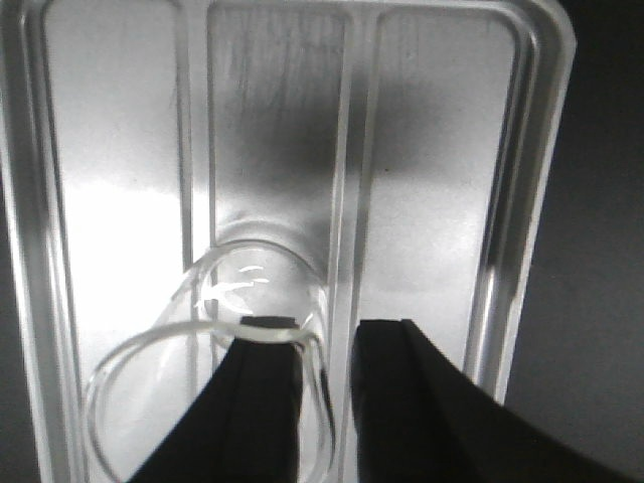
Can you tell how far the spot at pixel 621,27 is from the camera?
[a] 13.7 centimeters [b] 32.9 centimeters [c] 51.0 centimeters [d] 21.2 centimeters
[a]
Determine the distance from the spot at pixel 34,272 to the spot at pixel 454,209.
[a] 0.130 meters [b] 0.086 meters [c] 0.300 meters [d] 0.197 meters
[a]
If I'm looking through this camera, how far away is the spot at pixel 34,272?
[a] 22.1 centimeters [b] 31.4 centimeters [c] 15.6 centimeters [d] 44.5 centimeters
[c]
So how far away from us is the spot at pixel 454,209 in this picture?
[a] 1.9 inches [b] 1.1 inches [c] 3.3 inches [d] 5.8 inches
[d]
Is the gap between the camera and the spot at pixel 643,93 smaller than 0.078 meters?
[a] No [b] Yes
[a]
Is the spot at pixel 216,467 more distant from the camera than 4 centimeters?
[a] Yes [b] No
[a]
